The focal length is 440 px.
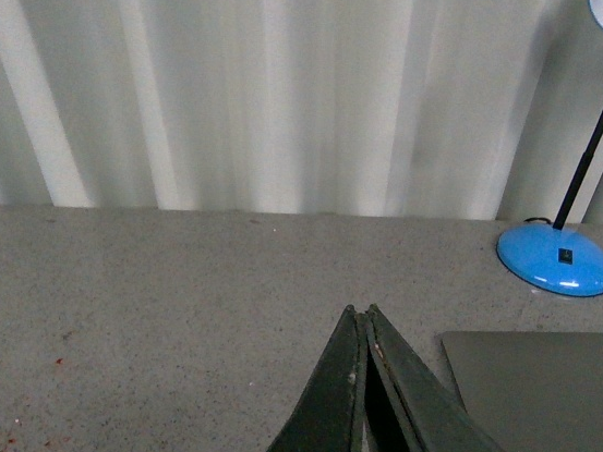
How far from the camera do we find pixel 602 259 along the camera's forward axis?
0.51 meters

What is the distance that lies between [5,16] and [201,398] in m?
0.47

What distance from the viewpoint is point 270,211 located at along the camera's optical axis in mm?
626

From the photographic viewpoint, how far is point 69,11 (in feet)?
1.67

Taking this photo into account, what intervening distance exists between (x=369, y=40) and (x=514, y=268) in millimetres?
323

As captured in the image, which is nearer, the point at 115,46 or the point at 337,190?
the point at 115,46

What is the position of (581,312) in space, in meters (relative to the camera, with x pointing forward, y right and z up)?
(0.465, 0.309, -0.095)

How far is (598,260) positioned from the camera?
50.9cm

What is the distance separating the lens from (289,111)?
548 millimetres

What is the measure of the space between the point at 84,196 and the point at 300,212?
307mm

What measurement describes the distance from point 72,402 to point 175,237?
0.25 m

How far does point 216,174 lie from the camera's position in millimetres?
625

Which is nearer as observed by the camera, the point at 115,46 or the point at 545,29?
the point at 545,29

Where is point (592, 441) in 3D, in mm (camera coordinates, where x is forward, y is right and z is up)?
(329, 228, -169)

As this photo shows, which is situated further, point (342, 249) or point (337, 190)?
point (337, 190)

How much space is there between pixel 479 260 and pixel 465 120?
0.630ft

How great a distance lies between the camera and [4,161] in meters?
0.63

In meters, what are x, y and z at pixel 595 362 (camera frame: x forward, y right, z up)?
(0.397, 0.278, -0.129)

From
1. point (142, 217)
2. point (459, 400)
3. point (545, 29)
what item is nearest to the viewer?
point (459, 400)

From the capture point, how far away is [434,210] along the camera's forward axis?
65.7cm

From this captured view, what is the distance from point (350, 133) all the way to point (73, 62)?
13.99 inches

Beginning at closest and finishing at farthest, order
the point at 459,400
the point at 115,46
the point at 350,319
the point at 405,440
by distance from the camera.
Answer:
the point at 405,440, the point at 350,319, the point at 459,400, the point at 115,46

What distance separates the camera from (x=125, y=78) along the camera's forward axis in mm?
556
